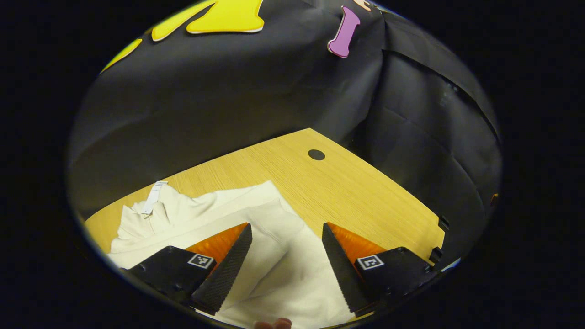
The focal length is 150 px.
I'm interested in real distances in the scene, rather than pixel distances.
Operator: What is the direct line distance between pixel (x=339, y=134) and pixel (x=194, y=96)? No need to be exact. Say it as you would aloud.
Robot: Sixty-two centimetres.
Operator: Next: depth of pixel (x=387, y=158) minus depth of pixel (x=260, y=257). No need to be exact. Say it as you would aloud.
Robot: Fifty centimetres.
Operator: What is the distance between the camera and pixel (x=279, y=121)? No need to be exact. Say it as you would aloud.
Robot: Thirty-nine centimetres.
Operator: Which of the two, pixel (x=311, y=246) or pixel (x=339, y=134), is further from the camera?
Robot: Pixel (x=339, y=134).
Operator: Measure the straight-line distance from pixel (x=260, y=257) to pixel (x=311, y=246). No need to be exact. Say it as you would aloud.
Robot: Nine centimetres.
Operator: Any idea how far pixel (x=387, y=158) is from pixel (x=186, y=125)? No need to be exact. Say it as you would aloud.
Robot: Eighty-six centimetres.
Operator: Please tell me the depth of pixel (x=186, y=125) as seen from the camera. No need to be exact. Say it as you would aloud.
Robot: Twenty-two centimetres.
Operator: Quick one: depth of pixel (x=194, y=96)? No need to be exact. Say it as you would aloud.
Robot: Nineteen centimetres.
